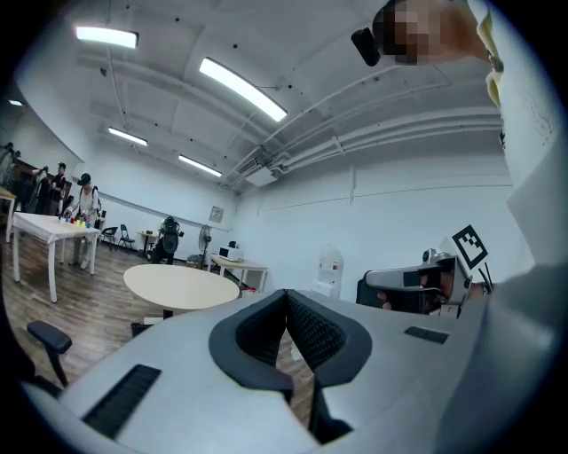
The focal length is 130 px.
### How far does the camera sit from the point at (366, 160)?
204.1 centimetres

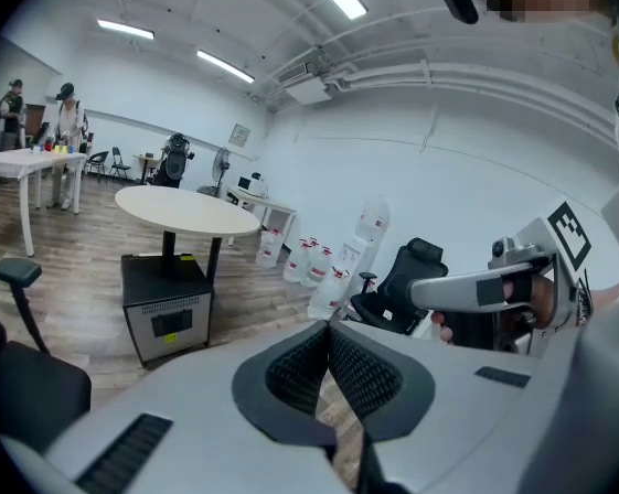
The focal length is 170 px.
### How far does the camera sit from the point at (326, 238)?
263.0 centimetres

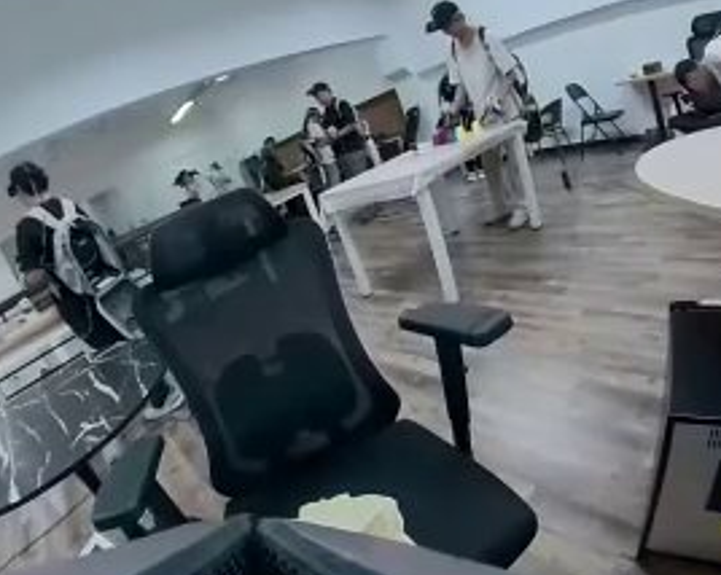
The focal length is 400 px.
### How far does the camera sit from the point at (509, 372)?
182.6 centimetres

